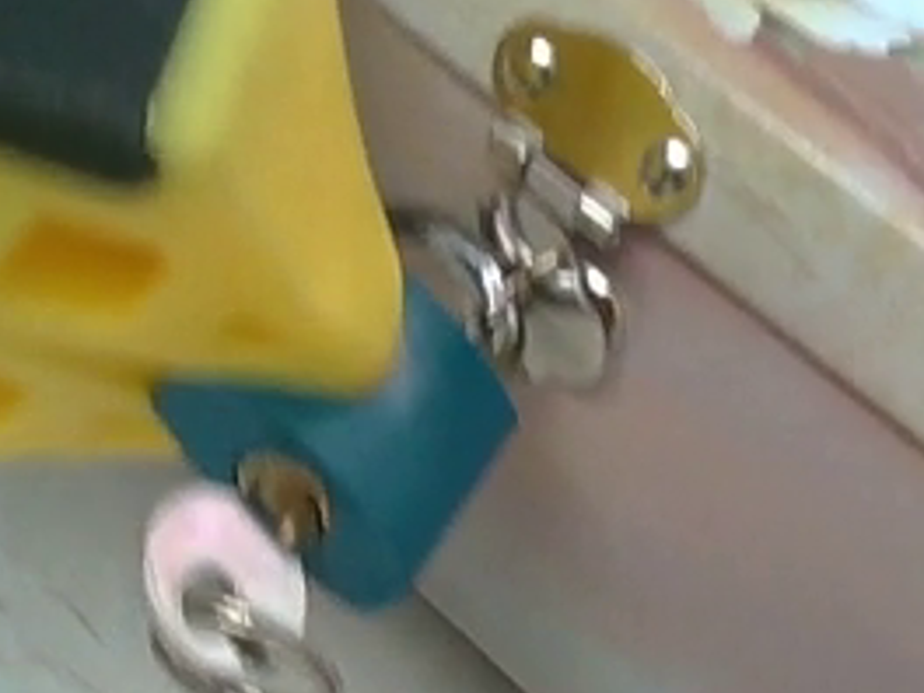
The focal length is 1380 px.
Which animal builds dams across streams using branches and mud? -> The beaver
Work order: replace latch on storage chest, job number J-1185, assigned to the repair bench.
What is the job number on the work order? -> J-1185
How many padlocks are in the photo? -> There is one padlock.
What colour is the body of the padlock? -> The padlock's body is teal blue.
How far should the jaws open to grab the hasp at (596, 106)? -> About 0.012 metres.
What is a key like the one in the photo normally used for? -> It is normally used to open a lock.
